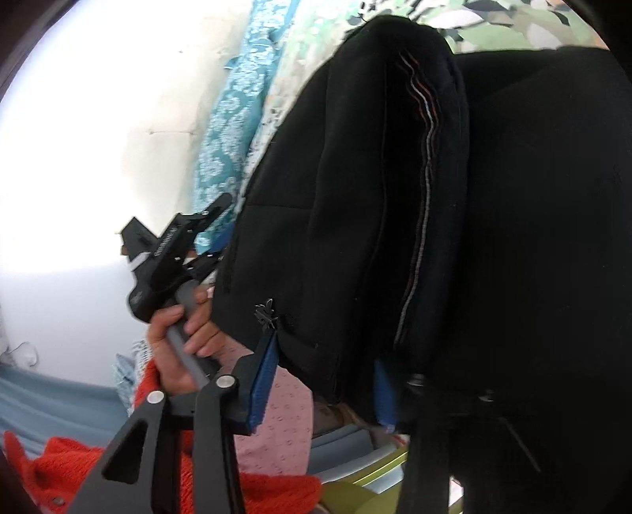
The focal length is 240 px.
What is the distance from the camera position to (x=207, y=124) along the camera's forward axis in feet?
2.57

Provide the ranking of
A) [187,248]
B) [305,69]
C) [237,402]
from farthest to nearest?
[305,69] → [187,248] → [237,402]

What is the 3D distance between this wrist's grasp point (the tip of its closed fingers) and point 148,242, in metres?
0.25

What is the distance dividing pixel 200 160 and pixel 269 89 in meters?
0.34

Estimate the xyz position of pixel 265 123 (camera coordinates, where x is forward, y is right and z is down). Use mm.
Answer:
(527, -139, -378)

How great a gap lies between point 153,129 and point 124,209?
0.35 m

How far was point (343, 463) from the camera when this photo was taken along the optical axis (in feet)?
2.04

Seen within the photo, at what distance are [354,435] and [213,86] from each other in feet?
4.93

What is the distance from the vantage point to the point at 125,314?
34.46 inches

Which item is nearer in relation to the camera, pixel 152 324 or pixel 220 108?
pixel 152 324

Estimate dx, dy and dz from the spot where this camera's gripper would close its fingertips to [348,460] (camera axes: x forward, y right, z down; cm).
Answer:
(50.3, 9.7, 59.2)

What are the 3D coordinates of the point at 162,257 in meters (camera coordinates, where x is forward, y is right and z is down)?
(0.223, -0.170, -0.016)

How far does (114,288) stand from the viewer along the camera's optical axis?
32.64 inches

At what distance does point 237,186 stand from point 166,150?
42.0cm

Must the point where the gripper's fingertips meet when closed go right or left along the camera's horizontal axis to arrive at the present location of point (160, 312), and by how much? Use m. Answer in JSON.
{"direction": "left", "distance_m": 0.191}

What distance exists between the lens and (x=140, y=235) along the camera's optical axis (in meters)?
0.24

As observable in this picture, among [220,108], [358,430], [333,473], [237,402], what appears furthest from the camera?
[358,430]

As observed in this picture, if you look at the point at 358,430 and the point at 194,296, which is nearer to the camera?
the point at 194,296

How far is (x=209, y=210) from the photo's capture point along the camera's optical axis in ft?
0.85

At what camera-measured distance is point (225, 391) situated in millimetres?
69

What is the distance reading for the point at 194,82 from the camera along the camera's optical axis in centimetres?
70.6

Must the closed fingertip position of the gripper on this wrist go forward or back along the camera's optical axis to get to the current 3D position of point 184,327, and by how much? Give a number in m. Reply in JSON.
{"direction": "forward", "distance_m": 0.121}

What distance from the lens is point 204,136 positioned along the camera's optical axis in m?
0.79

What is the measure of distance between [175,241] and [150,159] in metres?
0.84

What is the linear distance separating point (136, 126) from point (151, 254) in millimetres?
945

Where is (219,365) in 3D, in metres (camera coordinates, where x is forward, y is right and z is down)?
(0.264, -0.122, 0.114)

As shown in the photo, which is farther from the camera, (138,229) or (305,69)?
(305,69)
